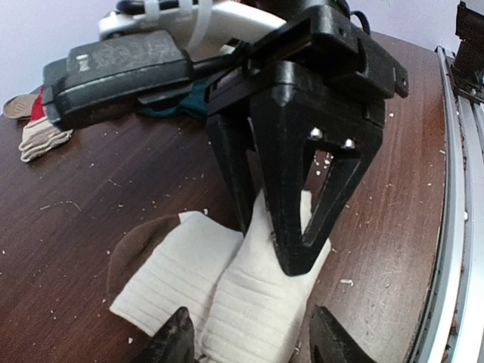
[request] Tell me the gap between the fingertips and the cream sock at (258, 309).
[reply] ~0.005 metres.
